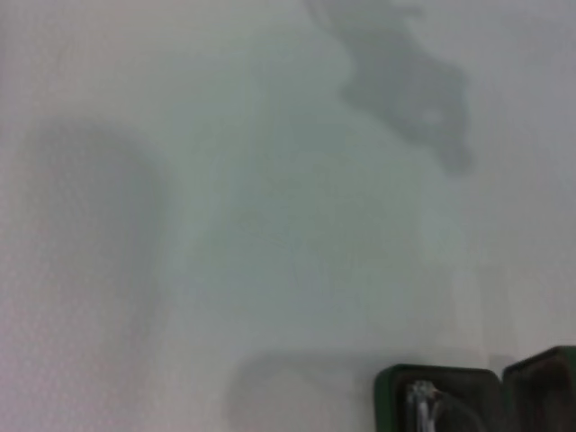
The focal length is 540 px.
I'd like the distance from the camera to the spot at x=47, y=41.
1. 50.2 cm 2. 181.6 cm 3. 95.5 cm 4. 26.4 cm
4
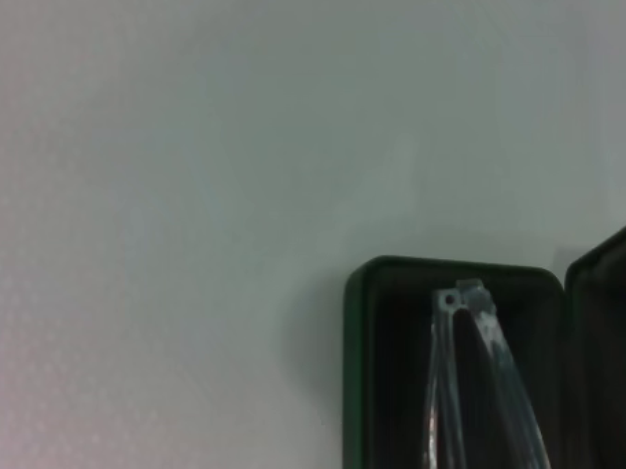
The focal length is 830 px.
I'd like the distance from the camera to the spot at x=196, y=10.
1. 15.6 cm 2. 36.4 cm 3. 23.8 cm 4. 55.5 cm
3
